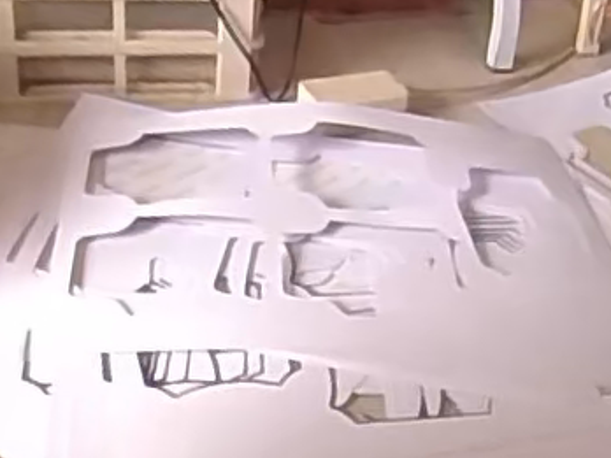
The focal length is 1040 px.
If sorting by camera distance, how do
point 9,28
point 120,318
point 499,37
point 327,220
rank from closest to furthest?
point 120,318, point 327,220, point 9,28, point 499,37

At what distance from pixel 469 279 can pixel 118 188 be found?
12.35 inches

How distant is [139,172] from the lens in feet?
3.08

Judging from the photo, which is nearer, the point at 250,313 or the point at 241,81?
the point at 250,313

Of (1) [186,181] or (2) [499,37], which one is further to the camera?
(2) [499,37]

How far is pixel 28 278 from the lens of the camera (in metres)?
0.81

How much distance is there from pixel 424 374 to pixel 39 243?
32.6 centimetres

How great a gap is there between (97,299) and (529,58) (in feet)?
2.10

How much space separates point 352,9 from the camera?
4.201 feet

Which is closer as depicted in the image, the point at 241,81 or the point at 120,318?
the point at 120,318

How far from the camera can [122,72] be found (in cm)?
104.4

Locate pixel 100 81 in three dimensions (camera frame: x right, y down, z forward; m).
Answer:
(-0.202, -0.147, 1.044)

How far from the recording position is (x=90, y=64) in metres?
1.03

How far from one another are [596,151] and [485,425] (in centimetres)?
42.2

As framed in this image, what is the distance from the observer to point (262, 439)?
2.304ft

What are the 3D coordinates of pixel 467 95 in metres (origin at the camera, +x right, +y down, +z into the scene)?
(0.175, -0.144, 1.107)

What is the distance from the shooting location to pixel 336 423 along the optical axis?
2.368 ft

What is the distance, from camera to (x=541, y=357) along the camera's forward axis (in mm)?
776

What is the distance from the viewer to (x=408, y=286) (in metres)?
0.83

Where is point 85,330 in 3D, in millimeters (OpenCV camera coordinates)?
(-158, 73, 764)

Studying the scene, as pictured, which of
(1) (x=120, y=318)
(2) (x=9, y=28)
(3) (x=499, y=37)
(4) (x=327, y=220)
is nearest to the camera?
(1) (x=120, y=318)

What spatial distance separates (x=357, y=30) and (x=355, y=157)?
295 millimetres

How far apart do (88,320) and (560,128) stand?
544 millimetres
